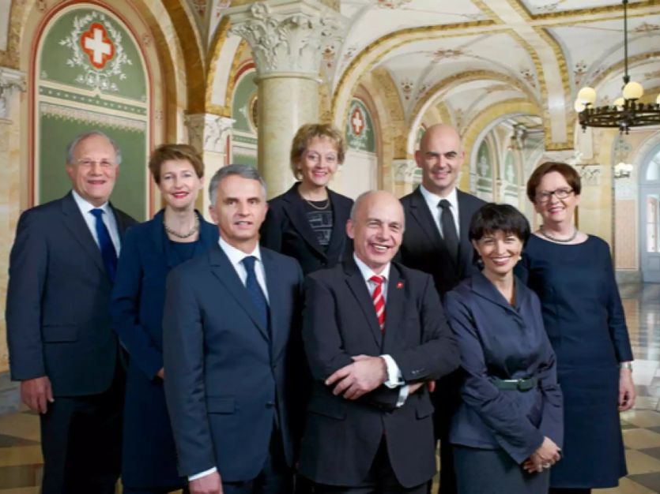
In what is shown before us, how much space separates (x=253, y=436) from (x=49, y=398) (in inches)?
42.4

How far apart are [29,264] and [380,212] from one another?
4.90 ft

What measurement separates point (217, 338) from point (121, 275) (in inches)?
26.4

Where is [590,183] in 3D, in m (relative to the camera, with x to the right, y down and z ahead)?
(6.16, -1.50, 17.77)

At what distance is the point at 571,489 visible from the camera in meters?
3.16

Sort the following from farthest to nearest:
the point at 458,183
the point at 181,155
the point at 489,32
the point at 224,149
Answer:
the point at 458,183
the point at 489,32
the point at 224,149
the point at 181,155

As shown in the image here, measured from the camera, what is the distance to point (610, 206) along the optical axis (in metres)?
18.6

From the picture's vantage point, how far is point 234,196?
8.02ft

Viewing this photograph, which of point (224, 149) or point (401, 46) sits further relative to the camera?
point (401, 46)

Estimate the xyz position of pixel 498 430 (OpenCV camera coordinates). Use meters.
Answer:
(0.57, 0.63, 2.56)

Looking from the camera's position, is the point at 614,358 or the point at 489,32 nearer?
the point at 614,358

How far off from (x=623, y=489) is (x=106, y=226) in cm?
330

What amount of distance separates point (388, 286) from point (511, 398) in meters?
0.58

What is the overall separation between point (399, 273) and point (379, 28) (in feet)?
33.8

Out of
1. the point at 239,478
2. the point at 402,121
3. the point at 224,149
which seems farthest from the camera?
the point at 402,121

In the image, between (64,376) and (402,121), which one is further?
(402,121)

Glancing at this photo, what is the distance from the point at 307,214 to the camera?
3.28 m

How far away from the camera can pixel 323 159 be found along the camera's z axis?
3.22 m

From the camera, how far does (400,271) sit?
2.62m

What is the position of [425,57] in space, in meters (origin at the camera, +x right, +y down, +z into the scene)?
(1.86, -3.70, 14.64)

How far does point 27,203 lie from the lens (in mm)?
7487

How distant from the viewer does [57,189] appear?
25.8 feet

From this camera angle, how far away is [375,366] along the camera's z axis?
235 cm
